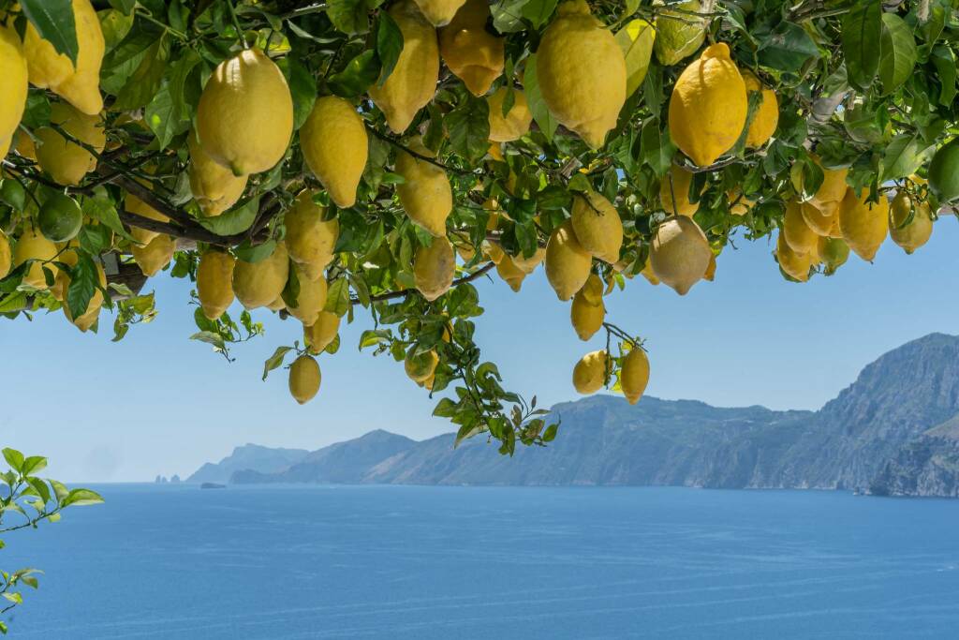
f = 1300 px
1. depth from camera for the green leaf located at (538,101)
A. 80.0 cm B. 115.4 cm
B
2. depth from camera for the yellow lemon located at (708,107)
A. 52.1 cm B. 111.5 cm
B
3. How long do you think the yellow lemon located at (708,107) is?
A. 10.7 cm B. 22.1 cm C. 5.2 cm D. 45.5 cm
A
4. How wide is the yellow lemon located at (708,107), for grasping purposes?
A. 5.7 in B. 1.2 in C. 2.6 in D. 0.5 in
C
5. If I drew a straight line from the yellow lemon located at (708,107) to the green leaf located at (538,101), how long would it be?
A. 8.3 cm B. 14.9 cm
B
